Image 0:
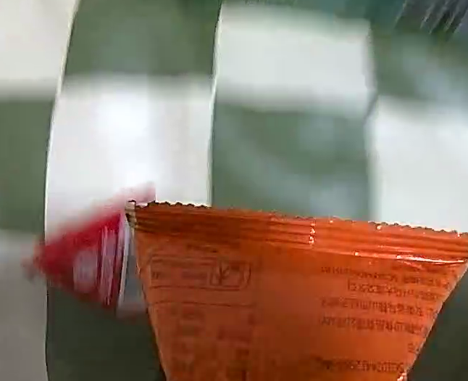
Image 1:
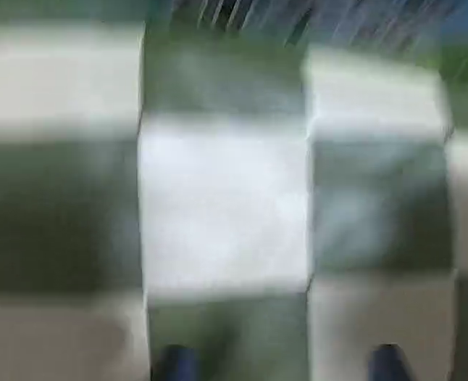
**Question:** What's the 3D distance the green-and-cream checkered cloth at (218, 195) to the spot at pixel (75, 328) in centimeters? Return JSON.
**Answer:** {"answer_cm": 7.5}

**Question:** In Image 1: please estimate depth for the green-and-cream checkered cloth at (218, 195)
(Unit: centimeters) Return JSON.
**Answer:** {"answer_cm": 17.4}

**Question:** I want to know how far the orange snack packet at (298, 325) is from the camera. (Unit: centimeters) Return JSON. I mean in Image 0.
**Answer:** {"answer_cm": 8.1}

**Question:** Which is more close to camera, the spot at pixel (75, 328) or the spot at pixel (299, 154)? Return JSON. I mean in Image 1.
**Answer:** {"answer": "spot at pixel (75, 328)"}

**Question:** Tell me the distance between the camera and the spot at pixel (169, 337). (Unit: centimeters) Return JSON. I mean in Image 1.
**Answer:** {"answer_cm": 16.1}

